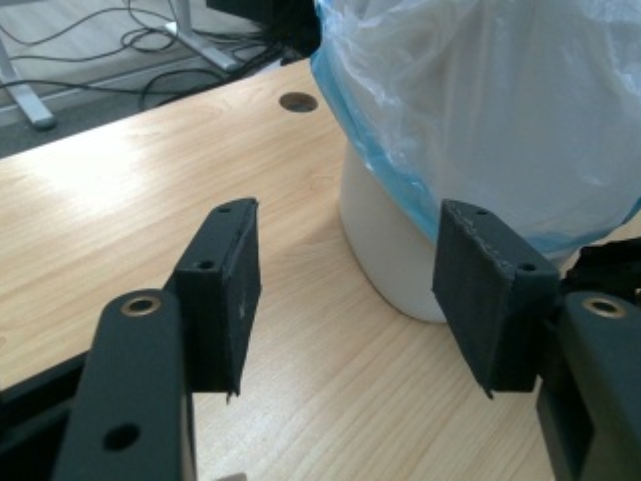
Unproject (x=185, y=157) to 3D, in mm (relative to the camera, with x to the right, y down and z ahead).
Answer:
(-139, -85, 444)

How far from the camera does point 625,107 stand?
0.172 metres

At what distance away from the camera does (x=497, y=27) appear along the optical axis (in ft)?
0.582

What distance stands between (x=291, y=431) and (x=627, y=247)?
0.856ft

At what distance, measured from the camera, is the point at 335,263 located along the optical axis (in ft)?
1.218

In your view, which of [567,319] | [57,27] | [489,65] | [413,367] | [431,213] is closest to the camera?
[567,319]

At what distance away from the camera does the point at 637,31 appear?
159 mm

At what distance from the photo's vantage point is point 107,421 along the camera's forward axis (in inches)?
2.04

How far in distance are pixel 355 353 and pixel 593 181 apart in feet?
0.619

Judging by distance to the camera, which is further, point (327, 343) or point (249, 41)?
point (249, 41)

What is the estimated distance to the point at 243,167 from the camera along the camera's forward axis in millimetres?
445

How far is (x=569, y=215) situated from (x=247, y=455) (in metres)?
0.226

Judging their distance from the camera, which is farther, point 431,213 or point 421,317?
point 421,317

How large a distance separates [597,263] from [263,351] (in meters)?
0.251

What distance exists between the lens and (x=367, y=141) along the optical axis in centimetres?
25.7

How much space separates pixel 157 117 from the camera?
489mm

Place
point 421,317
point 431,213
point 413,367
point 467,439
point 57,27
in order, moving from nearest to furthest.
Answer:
1. point 431,213
2. point 467,439
3. point 413,367
4. point 421,317
5. point 57,27

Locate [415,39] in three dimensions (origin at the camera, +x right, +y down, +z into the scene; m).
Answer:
(0.047, -0.100, 0.213)

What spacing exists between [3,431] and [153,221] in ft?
1.105

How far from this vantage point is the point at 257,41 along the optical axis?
80.07 inches

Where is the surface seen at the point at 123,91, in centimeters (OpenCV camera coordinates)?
(-74.3, -56.3, 162.2)

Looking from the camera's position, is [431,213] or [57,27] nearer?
[431,213]

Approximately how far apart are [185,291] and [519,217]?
0.634 ft
